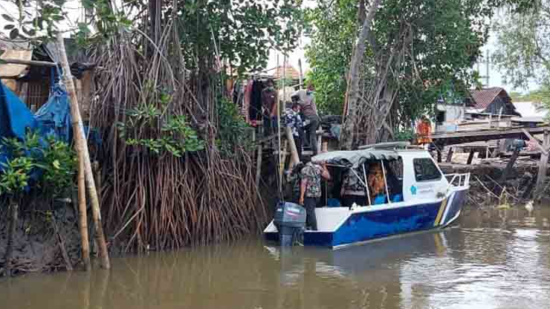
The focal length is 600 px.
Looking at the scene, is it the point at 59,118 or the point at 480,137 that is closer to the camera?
the point at 59,118

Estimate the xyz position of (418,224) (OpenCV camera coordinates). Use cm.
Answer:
(274, 135, 1143)

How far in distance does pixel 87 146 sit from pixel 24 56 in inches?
87.6

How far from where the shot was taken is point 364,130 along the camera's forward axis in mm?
14364

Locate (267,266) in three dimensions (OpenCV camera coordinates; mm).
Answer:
(-110, 1598, 8569)

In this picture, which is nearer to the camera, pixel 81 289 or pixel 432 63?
pixel 81 289

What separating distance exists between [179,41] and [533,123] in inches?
937

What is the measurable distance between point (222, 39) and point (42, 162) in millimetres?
3834

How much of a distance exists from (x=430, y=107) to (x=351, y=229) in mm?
6854

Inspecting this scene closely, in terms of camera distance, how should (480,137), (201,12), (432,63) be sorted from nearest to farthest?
(201,12) → (432,63) → (480,137)

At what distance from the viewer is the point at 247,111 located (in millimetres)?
11329

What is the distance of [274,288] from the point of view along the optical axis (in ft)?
23.8

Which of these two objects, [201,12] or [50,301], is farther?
[201,12]

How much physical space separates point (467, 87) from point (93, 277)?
11285 millimetres

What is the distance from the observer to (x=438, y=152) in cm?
2253

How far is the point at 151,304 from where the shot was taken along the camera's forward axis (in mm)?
6510

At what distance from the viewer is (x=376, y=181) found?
34.5 feet

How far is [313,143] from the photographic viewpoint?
1232cm

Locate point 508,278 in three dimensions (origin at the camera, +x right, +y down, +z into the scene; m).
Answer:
(3.08, 1.64, 7.79)

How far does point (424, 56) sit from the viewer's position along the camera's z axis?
1508 cm

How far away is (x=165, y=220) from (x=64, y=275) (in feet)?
6.66

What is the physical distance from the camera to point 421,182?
436 inches

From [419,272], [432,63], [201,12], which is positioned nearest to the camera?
[419,272]
